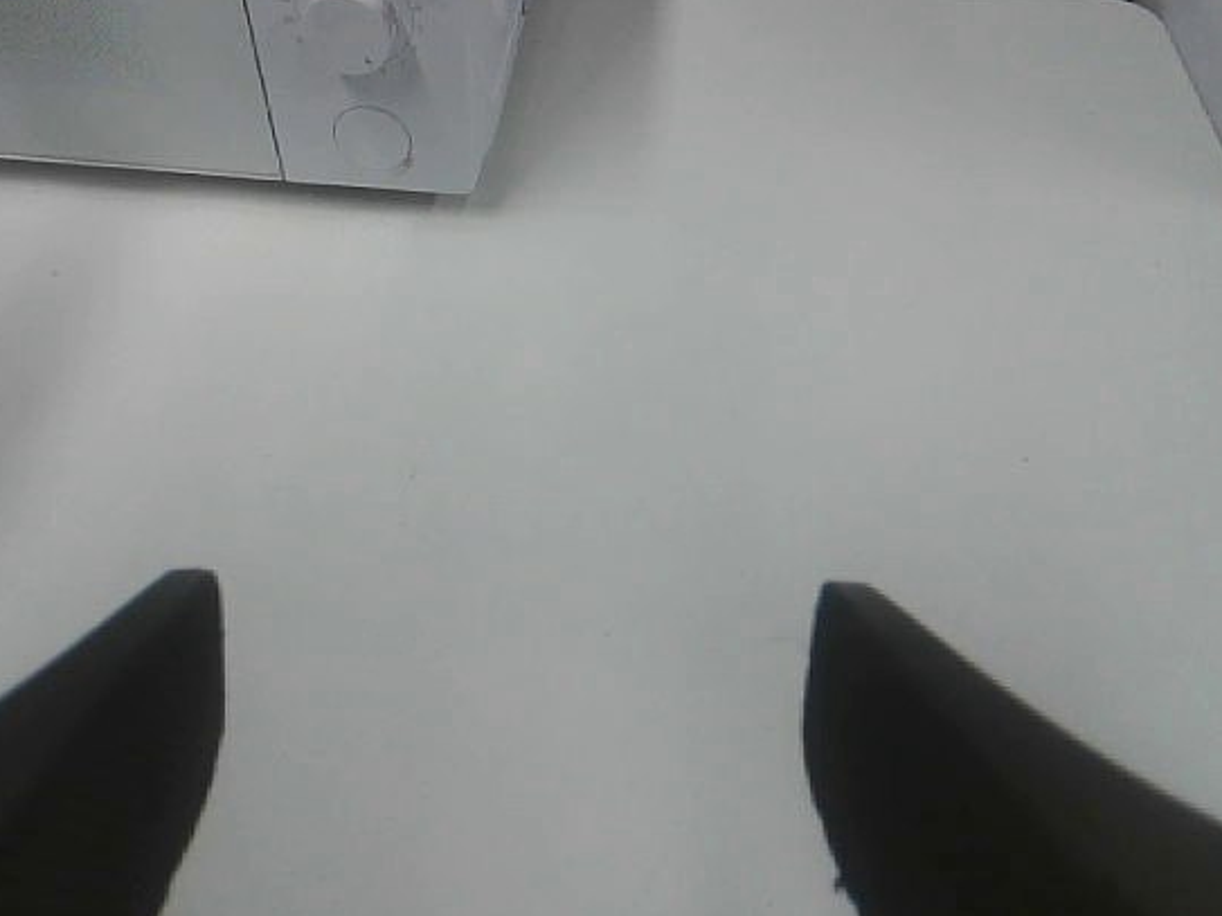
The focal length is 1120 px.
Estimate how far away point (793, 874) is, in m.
0.338
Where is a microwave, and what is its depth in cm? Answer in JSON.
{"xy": [277, 21], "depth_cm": 45.2}
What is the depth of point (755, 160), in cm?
54.8
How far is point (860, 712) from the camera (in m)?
0.106
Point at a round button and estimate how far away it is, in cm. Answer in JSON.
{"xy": [372, 138], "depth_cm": 48.8}
